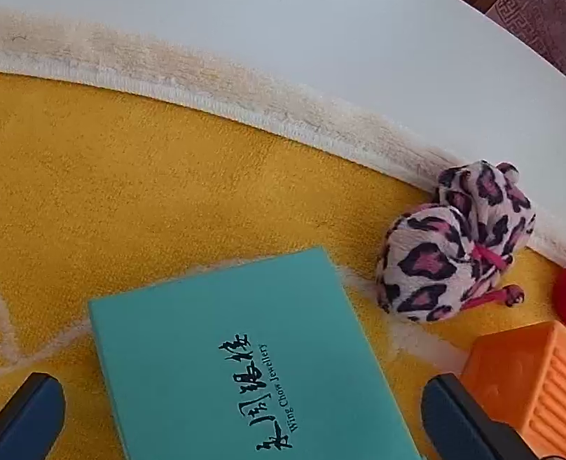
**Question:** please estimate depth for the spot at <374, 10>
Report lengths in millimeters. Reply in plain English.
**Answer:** Roughly 244 millimeters from the viewpoint.

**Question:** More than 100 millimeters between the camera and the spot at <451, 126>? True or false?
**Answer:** true

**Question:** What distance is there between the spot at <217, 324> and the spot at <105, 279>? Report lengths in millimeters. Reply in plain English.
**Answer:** Approximately 54 millimeters.

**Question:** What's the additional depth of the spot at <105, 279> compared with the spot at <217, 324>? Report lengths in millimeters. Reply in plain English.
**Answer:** 24 millimeters behind.

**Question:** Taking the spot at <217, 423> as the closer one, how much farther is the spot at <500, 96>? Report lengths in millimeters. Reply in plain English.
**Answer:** It's 142 millimeters deeper.

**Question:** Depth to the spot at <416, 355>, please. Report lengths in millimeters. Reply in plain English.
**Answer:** About 181 millimeters from the camera.

